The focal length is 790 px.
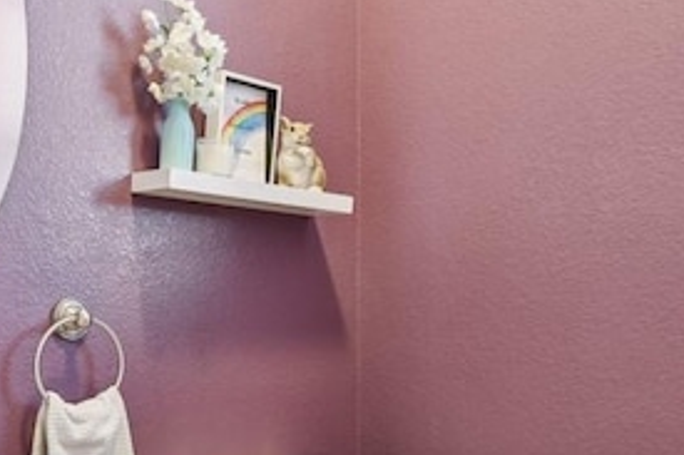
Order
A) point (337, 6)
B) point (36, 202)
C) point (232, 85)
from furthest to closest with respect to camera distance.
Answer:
point (337, 6) > point (232, 85) > point (36, 202)

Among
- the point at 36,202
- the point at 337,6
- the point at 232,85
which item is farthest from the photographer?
the point at 337,6

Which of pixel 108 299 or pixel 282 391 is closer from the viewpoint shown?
pixel 108 299

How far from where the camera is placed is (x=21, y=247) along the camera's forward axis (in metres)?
1.19

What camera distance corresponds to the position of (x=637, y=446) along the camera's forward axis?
4.59 feet

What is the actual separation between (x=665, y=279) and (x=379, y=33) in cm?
78

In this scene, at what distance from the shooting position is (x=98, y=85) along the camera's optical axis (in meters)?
1.33

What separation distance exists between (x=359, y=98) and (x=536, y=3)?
0.40m

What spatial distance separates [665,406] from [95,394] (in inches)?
36.4

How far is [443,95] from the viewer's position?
1712mm

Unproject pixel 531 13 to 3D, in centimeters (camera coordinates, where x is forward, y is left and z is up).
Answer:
(162, -32, 38)

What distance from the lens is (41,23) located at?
4.17ft

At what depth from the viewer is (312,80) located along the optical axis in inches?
68.5

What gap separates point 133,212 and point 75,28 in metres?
0.32

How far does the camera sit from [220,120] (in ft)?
4.70

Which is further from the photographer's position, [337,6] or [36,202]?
[337,6]

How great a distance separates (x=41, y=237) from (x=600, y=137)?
960 millimetres

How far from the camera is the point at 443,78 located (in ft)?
5.63

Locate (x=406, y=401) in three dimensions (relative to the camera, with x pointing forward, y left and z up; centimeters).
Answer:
(168, -13, -36)

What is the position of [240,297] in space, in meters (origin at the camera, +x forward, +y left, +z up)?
(1.53, 0.20, -0.14)

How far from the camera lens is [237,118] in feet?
4.94

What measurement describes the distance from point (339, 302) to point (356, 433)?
29cm

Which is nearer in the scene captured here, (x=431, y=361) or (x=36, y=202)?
(x=36, y=202)
